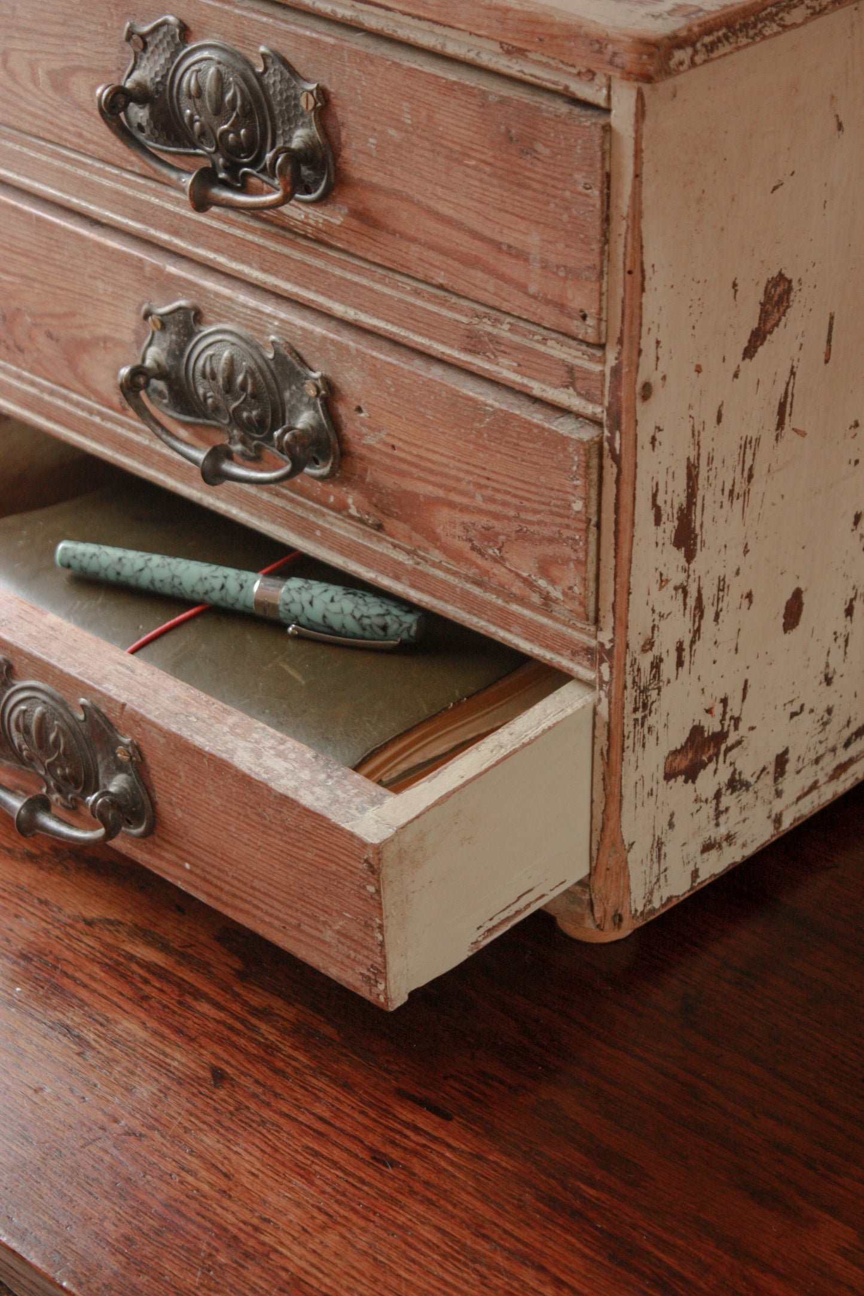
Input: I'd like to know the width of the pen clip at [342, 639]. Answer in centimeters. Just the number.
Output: 0.4
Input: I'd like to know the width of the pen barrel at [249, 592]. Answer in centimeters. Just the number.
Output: 1.5
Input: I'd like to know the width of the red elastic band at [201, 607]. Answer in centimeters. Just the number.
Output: 0.3
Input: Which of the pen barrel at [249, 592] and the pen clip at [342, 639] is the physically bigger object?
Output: pen barrel
